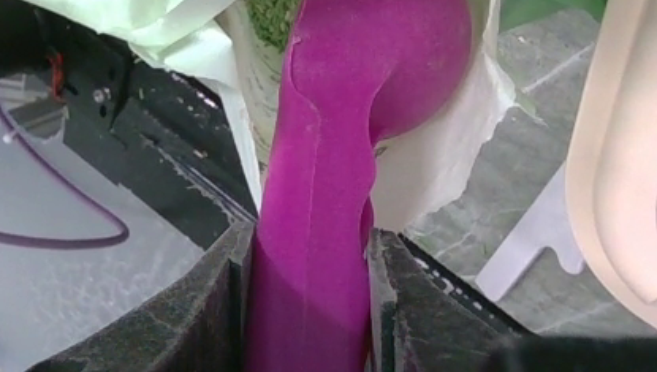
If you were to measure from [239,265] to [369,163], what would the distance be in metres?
0.037

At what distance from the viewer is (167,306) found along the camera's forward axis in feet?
0.330

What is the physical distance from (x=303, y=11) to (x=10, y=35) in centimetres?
40.1

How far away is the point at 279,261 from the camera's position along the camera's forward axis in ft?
0.403

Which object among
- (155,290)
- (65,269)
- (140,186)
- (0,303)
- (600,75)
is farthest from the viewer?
(0,303)

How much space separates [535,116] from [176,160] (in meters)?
0.268

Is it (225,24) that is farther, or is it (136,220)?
(136,220)

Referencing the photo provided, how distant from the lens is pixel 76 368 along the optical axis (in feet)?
0.243

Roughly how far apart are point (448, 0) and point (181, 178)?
1.213ft

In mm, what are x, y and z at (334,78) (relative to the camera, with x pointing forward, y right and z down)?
(152, 1, -24)

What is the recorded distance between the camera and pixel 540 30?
34.0cm

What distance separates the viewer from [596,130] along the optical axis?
25.8 centimetres

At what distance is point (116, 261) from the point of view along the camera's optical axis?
0.596m

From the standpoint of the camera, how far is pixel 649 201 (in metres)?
0.242

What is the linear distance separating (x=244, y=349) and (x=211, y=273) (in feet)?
0.044

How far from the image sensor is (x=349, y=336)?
115 mm

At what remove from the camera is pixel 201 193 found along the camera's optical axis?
0.505 metres

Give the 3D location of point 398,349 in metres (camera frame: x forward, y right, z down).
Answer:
(0.083, 0.008, 0.019)

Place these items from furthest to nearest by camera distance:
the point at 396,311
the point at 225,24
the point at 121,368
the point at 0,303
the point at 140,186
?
the point at 0,303 > the point at 140,186 > the point at 225,24 > the point at 396,311 > the point at 121,368

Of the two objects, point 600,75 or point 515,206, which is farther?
point 515,206

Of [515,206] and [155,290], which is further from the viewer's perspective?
[155,290]

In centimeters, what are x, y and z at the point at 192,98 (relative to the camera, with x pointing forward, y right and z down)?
(48.0, -9.5, -6.1)

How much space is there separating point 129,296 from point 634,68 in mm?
488
